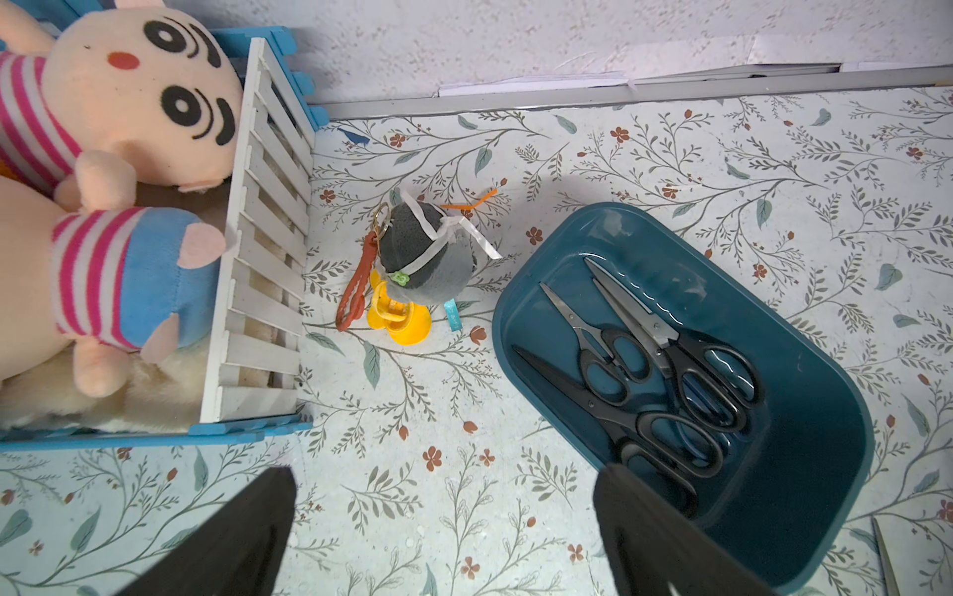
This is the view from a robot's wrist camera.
Along the gripper's pointing direction, would the dark-blue-handled scissors located at (613, 365) lie beyond a 10cm advance? True or false? -> true
The dark-blue-handled scissors located at (613, 365): left or right of the hand? -> right
